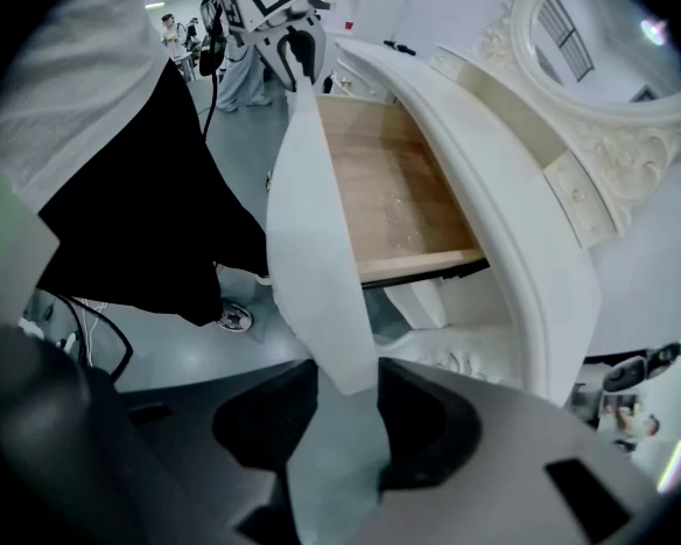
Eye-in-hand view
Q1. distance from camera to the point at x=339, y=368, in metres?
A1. 0.092 m

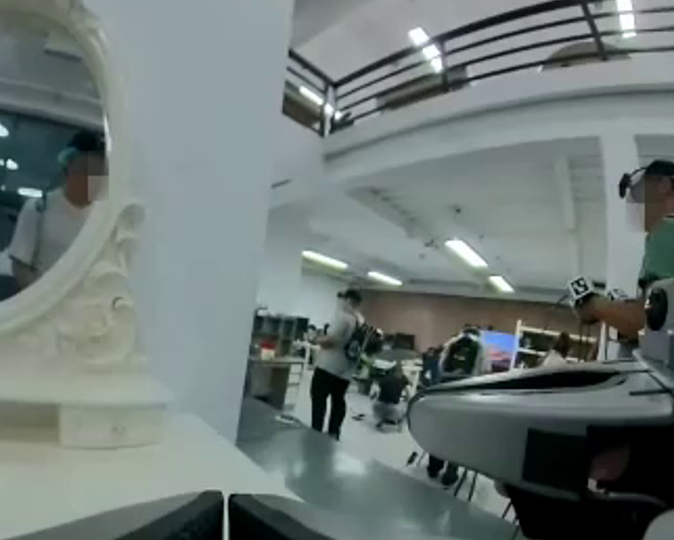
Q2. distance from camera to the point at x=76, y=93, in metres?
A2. 0.437 m

